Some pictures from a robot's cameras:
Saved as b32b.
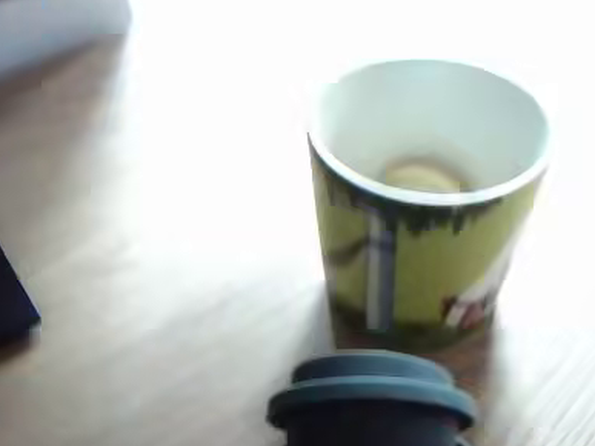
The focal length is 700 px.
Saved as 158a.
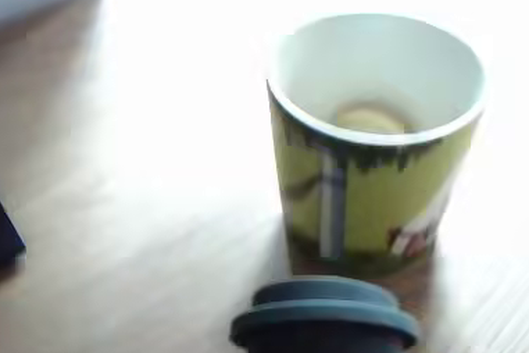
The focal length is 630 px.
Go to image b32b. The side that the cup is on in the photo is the right.
